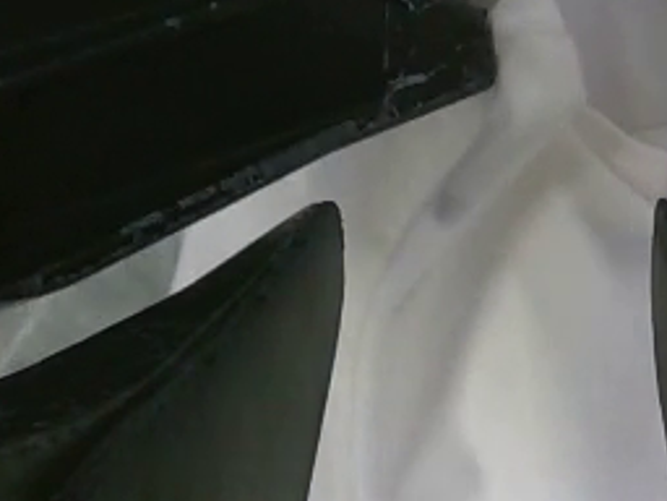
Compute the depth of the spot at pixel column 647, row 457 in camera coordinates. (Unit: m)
0.19 meters
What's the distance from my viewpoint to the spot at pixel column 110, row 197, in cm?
13 centimeters
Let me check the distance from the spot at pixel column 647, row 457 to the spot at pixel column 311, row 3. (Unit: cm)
11 centimeters
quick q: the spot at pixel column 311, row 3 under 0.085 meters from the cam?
no
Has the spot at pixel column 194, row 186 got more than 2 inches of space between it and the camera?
yes
